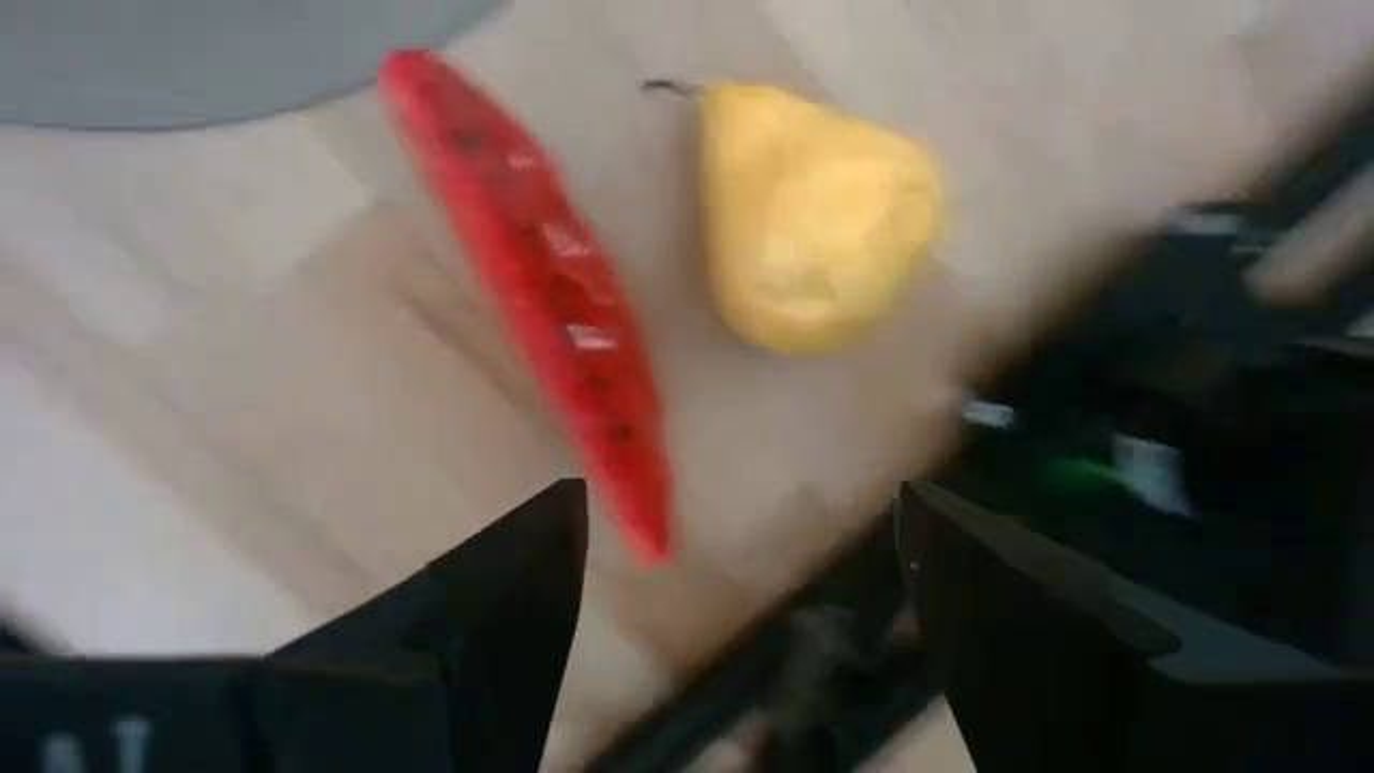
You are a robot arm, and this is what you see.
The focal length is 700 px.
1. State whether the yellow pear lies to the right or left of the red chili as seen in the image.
right
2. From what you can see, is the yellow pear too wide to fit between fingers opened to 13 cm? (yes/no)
no
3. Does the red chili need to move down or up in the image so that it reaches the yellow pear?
up
